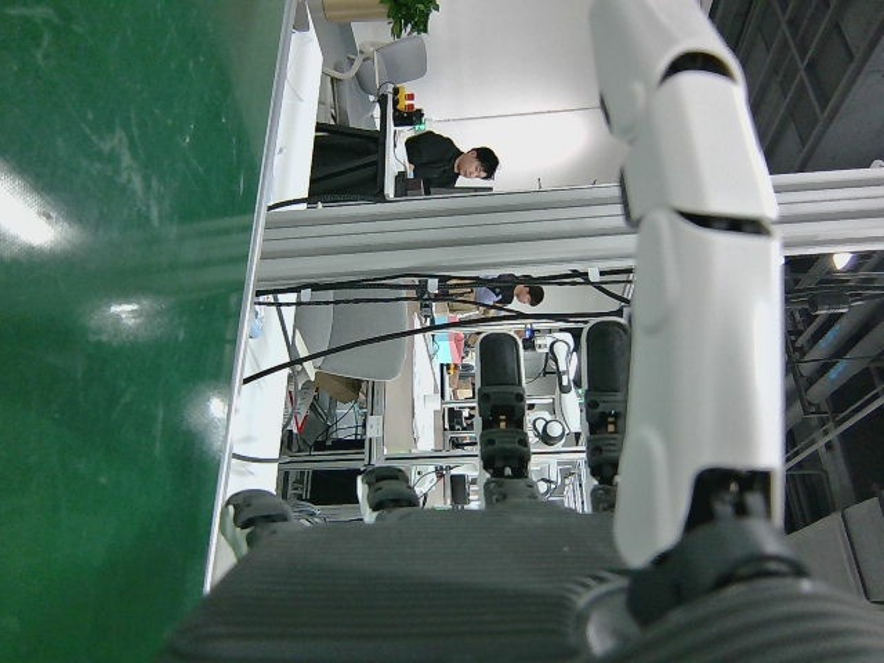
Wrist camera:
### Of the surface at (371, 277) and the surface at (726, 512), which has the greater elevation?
the surface at (726, 512)

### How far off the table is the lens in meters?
0.122 m

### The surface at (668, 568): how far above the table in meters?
0.144 m

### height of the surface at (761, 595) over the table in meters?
0.150 m

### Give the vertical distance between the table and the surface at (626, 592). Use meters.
0.139 m

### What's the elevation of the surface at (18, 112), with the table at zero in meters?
0.000 m

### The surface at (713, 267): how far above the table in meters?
0.152 m

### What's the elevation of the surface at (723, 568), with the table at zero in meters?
0.148 m

